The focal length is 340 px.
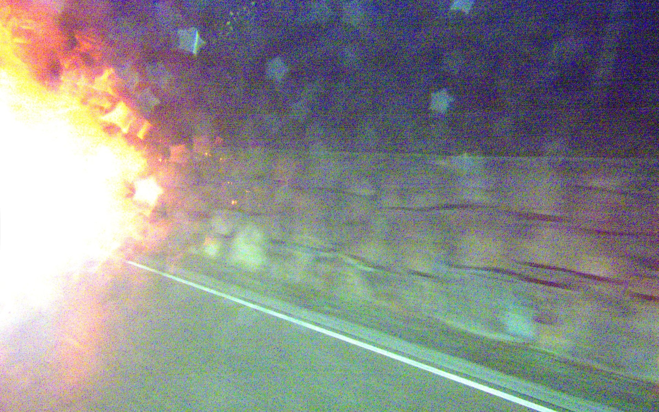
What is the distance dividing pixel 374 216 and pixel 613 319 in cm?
339

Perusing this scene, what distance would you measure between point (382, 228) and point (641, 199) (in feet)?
11.0

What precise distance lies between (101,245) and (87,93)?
15.4 m

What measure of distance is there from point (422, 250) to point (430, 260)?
18cm

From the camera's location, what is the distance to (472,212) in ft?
16.6

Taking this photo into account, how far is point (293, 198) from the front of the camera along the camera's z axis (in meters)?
6.78

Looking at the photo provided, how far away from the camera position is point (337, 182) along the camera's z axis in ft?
20.6

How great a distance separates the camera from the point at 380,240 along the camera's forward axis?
5.61 meters

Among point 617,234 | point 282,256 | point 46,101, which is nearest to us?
point 617,234

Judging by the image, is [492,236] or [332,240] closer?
[492,236]

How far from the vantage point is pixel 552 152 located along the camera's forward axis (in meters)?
7.92

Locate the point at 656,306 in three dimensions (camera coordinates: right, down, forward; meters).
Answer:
(3.72, 1.00, 3.87)

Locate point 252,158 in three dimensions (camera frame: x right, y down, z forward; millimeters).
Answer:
(-1724, -1197, 7430)

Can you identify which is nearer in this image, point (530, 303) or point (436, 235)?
point (530, 303)

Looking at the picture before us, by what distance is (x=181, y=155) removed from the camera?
8652mm

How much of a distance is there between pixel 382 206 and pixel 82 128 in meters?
20.1

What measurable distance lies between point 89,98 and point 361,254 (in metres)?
18.7

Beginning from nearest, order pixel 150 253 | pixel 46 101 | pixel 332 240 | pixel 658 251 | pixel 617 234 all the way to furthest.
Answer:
pixel 658 251 → pixel 617 234 → pixel 332 240 → pixel 150 253 → pixel 46 101

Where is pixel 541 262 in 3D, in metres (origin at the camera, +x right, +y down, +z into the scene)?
(2.81, 0.61, 4.53)

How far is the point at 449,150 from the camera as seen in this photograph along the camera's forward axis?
28.9 ft

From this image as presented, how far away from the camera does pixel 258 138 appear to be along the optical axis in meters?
12.4

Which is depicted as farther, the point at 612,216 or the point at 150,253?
the point at 150,253

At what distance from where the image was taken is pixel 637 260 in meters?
4.09
